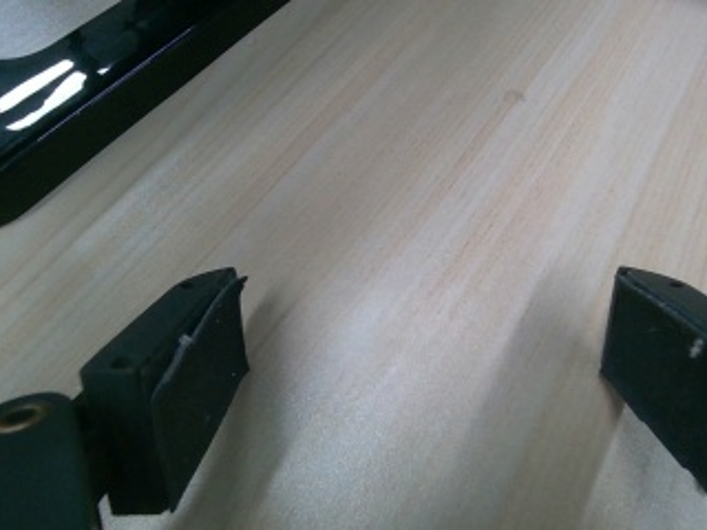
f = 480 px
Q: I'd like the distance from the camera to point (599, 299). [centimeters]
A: approx. 11.0 cm
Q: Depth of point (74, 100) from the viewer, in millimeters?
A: approx. 127 mm
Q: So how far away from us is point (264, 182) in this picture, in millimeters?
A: approx. 128 mm
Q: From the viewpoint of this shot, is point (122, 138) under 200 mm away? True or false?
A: true
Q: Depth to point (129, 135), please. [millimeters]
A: approx. 137 mm
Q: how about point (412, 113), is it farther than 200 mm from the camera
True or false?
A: false
